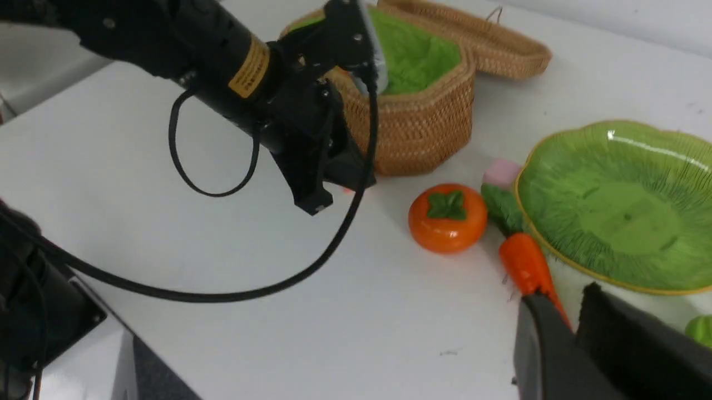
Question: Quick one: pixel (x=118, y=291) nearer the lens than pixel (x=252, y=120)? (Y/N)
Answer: N.

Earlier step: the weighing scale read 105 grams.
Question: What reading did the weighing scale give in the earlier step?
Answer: 105 grams

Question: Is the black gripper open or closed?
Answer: I can't tell for sure

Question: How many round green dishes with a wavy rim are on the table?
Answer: There is one green dish with a wavy rim.

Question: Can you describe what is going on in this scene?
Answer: A black robot arm with a hanging cable reaches over a white tabletop near a woven basket with a green interior. Several colourful food-like items lie on the table, along with a green dish. Another dark piece of equipment is partly visible in the lower right corner.

